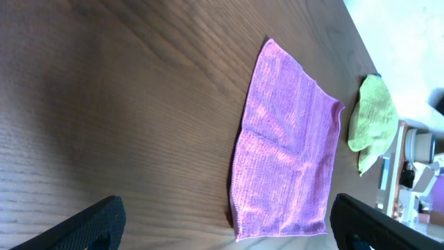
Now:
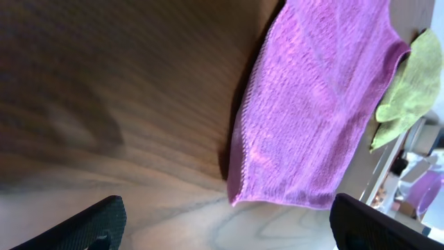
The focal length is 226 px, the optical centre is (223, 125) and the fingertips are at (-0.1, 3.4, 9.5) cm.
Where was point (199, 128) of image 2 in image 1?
[211, 203]
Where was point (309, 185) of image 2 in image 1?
[301, 218]
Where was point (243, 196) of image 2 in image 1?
[246, 235]
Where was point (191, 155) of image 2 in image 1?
[210, 218]
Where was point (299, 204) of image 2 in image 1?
[295, 234]
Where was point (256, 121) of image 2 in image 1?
[243, 189]
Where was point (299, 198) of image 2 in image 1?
[294, 229]
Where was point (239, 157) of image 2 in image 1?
[237, 213]
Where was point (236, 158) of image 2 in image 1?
[235, 213]
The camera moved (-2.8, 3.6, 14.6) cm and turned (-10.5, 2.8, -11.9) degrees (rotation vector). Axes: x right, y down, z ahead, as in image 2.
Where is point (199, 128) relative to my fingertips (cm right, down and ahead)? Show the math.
Match in image 1: (211, 203)
Lens distortion: small
With the camera's turn undone = (211, 203) rotated by (10.5, -2.8, 11.9) degrees = (190, 154)
Disparity in y = 154 - 128 = 26 px
Pixels from centre = 154 - 125 = 29 px
Depth = (focal length * move down - pixels from centre * move ahead) / disparity = (226 * 3.6 - 29 * 14.6) / 26 = (813.6 - 423.4) / 26 = 390.2 / 26 = 15.0 cm
Right of the camera = (x - centre x) * depth / focal length = (199 - 223) * 15.0 / 226 = -1.6 cm
Down from the camera = (y - centre y) * depth / focal length = (128 - 125) * 15.0 / 226 = 0.2 cm
Offset = (right, down, depth) - fingertips = (-1.6, 0.2, 15.0) - (-0.1, 3.4, 9.5) = (-1.5, -3.2, 5.5) cm
Between the fingers? no
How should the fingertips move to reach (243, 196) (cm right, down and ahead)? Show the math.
Match in image 1: (246, 235)
Lens distortion: small
With the camera's turn undone = (246, 235) rotated by (10.5, -2.8, 11.9) degrees = (216, 189)
Disparity in x = 216 - 243 = -27 px
Pixels from centre = 216 - 223 = -7 px
Depth = (focal length * move right - pixels from centre * move ahead) / disparity = (226 * (-2.8) - (-7) * 14.6) / (-27) = (-632.8 - (-102.2)) / (-27) = -530.6 / (-27) = 19.7 cm
Right of the camera = (x - centre x) * depth / focal length = (243 - 223) * 19.7 / 226 = 1.7 cm
Down from the camera = (y - centre y) * depth / focal length = (196 - 125) * 19.7 / 226 = 6.2 cm
Offset = (right, down, depth) - fingertips = (1.7, 6.2, 19.7) - (-0.1, 3.4, 9.5) = (1.8, 2.8, 10.2) cm
Between the fingers? no
